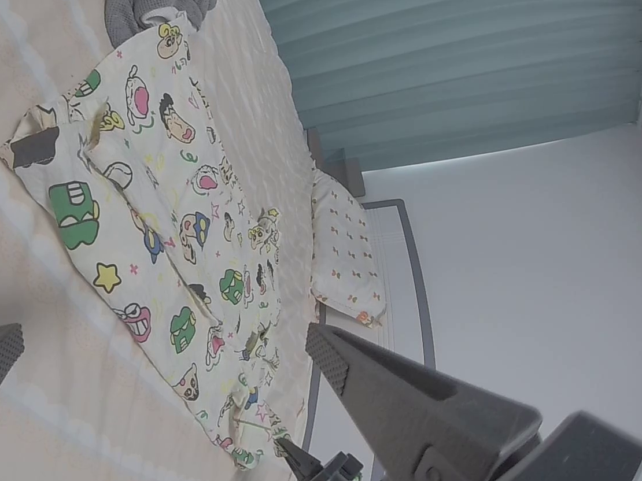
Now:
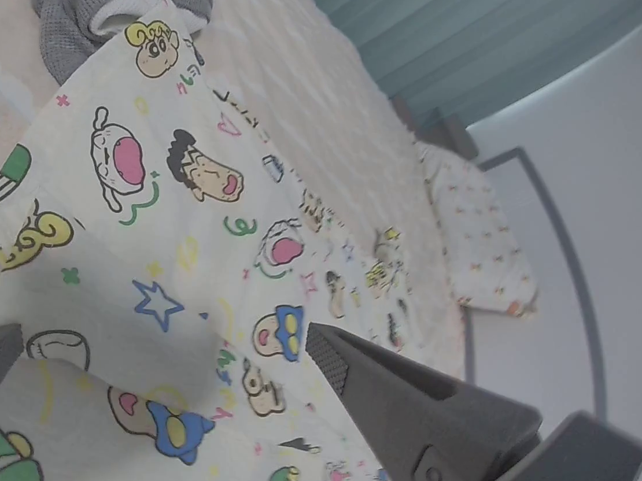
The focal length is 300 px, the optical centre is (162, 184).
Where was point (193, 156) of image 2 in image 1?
[170, 111]
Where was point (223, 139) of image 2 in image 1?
[188, 107]
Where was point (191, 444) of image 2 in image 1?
[155, 250]
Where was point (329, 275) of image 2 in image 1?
[227, 215]
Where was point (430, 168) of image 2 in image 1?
[319, 192]
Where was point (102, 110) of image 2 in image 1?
[134, 67]
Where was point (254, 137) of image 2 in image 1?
[204, 113]
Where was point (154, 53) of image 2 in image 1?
[168, 44]
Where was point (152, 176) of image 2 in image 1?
[151, 113]
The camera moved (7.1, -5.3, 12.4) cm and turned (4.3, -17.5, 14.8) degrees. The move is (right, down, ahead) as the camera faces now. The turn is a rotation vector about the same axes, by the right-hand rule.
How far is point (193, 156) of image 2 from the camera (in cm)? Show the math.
In image 1: (170, 111)
Lens distortion: small
Corrected for the turn = (170, 111) rotated by (-4.3, 17.5, -14.8) degrees = (246, 120)
Parallax in x = 246 − 193 = 53 px
Pixels from centre = 246 − 162 = 84 px
Depth = (focal length × move right − pixels from centre × move ahead) ÷ parallax = (300 × 7.1 − 84 × 12.4) ÷ 53 = (2130 − 1041.6) ÷ 53 = 1088.4 ÷ 53 = 20.5 cm
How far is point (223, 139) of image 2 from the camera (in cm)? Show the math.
In image 1: (188, 107)
Lens distortion: small
Corrected for the turn = (188, 107) rotated by (-4.3, 17.5, -14.8) degrees = (264, 110)
Parallax in x = 264 − 223 = 41 px
Pixels from centre = 264 − 162 = 102 px
Depth = (focal length × move right − pixels from centre × move ahead) ÷ parallax = (300 × 7.1 − 102 × 12.4) ÷ 41 = (2130 − 1264.8) ÷ 41 = 865.2 ÷ 41 = 21.1 cm
